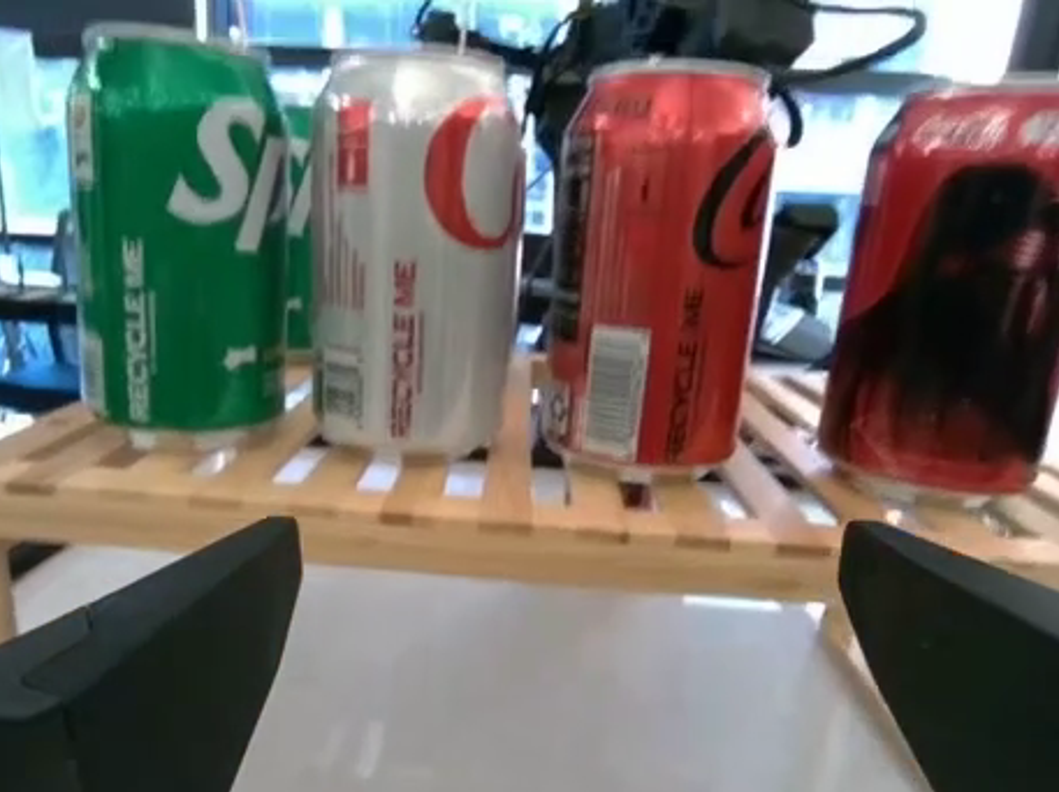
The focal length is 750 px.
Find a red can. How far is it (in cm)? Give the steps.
Location: (997, 158)
Opposite edges: (904, 496), (1019, 79)
Apparent size = √((1019 − 904)² + (496 − 79)²) = 433 px
Real size ≈ 12.3 cm
Distance from the camera = focal length × real size ÷ apparent size = 750 × 12.3 ÷ 433 = 21.3 cm
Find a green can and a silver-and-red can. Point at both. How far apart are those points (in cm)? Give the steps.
Green can: pixel (179, 154), depth ≈ 21.3 cm
Silver-and-red can: pixel (415, 177), depth ≈ 21.3 cm
Offset in the image plane ≈ 6.8 cm
Depth offset = 21.3 − 21.3 = 0.0 cm
Distance = √(offset in the image plane² + depth offset²) = √(6.8² + 0.0²) = 6.8 cm
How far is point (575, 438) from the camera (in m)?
0.245
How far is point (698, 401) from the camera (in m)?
0.230
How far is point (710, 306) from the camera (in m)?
0.221
